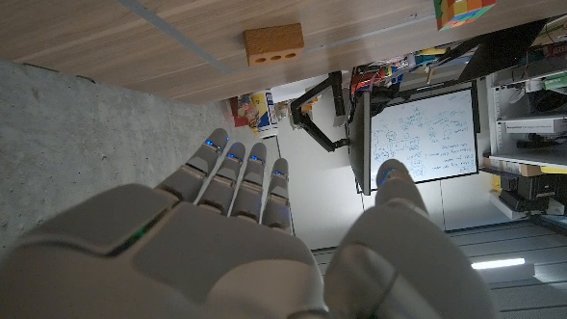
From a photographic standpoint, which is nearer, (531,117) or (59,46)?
(59,46)

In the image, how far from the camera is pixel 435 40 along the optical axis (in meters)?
0.633

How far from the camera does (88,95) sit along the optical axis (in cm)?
41.4

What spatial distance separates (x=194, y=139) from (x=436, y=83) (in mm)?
2307

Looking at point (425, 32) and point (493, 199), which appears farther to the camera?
point (493, 199)

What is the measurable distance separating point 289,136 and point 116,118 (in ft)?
6.812

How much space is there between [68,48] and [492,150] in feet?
9.414

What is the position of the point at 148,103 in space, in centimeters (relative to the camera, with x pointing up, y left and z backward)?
(13.5, 35.4, -57.0)

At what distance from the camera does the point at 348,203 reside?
2487mm

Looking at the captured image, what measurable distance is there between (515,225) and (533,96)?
1.240 meters

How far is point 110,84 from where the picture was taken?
1.491ft

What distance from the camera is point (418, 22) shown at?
476 mm

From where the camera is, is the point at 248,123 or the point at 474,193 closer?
the point at 248,123

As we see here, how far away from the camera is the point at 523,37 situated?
0.689 meters

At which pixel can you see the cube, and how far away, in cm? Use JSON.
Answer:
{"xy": [464, 4], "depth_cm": 32.2}

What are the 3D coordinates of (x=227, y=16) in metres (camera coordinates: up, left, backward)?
(0.189, 0.080, -0.312)

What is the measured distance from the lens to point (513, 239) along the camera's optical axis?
2.045 m

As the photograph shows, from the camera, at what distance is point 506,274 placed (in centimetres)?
162.5
